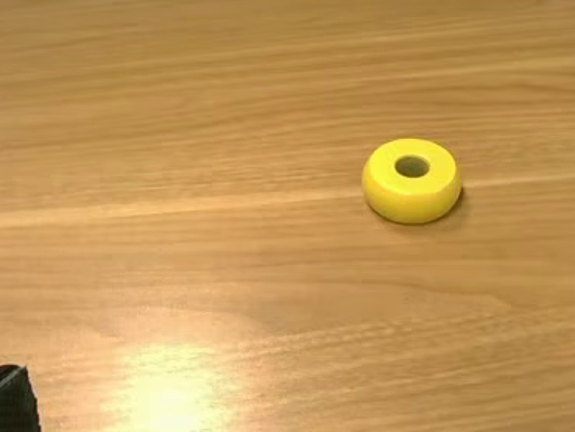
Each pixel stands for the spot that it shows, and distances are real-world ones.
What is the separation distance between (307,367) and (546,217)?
0.457 feet

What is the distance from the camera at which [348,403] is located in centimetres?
23.0

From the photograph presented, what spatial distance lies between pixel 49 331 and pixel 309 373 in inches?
4.45

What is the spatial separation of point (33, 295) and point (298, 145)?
155 millimetres

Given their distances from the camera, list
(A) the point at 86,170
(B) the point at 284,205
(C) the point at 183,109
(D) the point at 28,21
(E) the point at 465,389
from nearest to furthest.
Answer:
(E) the point at 465,389 < (B) the point at 284,205 < (A) the point at 86,170 < (C) the point at 183,109 < (D) the point at 28,21

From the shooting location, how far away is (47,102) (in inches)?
15.51

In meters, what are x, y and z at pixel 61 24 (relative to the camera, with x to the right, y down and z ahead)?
(-0.175, -0.149, 0.474)

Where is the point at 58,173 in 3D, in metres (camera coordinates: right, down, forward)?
(-0.126, -0.024, 0.342)

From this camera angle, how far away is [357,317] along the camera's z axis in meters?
0.257

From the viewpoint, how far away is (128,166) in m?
0.342

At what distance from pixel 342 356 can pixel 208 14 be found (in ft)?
1.043

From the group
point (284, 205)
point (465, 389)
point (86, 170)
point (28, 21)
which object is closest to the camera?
point (465, 389)

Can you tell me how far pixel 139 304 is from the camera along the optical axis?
272mm

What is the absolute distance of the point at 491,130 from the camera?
0.341 m

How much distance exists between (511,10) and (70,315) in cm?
36.9

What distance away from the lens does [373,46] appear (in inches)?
16.42

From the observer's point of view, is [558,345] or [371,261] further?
[371,261]

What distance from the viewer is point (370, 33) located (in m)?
0.430

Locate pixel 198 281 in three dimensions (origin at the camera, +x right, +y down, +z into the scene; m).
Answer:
(-0.040, 0.029, 0.279)

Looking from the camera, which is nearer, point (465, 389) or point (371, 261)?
point (465, 389)

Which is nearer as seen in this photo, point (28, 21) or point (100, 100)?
point (100, 100)

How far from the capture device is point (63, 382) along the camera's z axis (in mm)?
246

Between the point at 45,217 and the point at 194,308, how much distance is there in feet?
0.341
